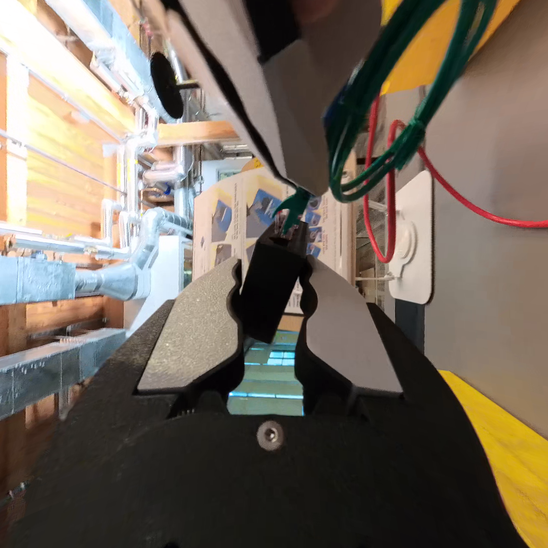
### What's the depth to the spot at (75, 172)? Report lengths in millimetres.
Around 2667 mm

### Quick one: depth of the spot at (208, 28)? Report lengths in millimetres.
Around 72 mm

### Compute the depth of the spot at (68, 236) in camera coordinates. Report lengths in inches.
Around 83 in

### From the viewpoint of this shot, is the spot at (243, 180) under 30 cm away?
Nope

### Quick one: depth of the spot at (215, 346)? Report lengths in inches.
Around 3 in

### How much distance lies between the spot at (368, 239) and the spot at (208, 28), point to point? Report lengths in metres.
Around 3.26 m

